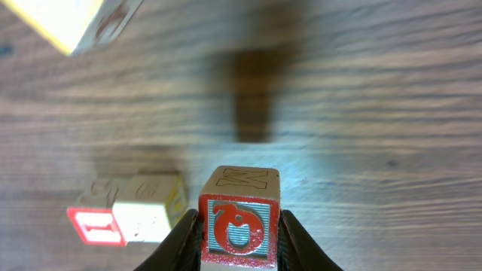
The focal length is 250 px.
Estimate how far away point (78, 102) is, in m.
0.140
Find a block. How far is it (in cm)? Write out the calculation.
Position in the image: (239, 192)
Edge pixels: (199, 214), (277, 219)
Apparent size = √((277 - 199)² + (219 - 214)²) = 78 px
Actual size ≈ 2.8 cm
Depth = focal length · actual size / apparent size = 250 · 2.8 / 78 = 9.0 cm
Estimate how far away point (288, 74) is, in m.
0.119
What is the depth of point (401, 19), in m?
0.103
